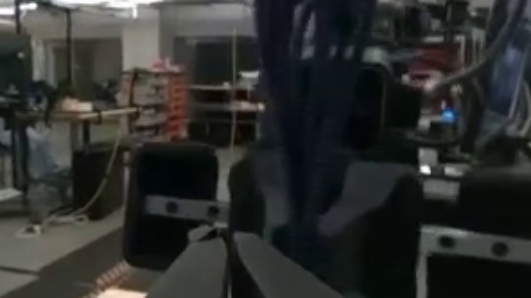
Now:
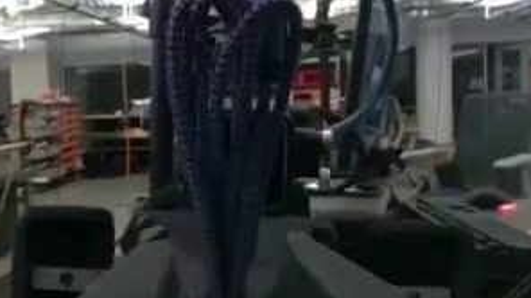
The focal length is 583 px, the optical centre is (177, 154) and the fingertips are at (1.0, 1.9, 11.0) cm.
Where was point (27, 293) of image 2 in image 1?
[138, 221]
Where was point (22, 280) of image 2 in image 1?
[135, 211]
